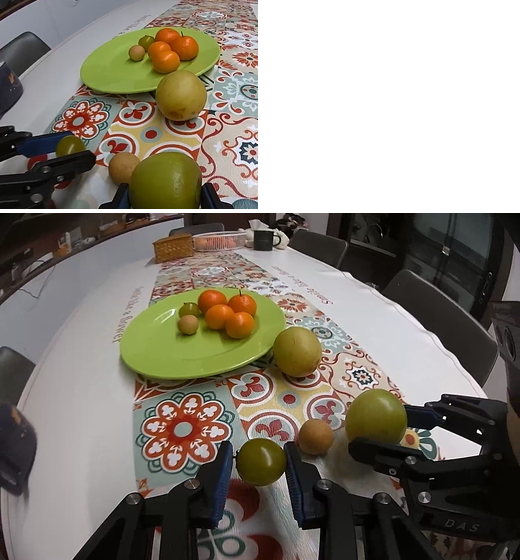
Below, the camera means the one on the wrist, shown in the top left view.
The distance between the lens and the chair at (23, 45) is 525 mm.
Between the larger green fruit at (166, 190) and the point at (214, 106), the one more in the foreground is the larger green fruit at (166, 190).
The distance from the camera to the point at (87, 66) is 299 mm.
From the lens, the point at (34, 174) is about 102 mm away.
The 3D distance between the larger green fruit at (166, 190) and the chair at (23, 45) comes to 636 mm.
